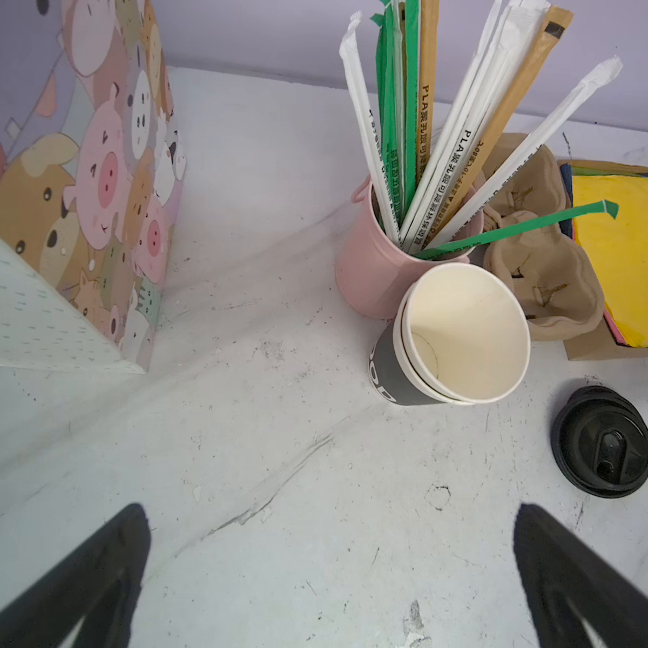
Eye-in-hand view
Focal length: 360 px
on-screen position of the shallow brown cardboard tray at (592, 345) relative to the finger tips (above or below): above
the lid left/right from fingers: right 0.246 m
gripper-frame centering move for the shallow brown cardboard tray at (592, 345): right 0.261 m; down 0.102 m
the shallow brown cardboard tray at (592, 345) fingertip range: 0.380 m
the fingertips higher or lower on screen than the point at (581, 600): higher
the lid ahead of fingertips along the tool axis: 0.197 m
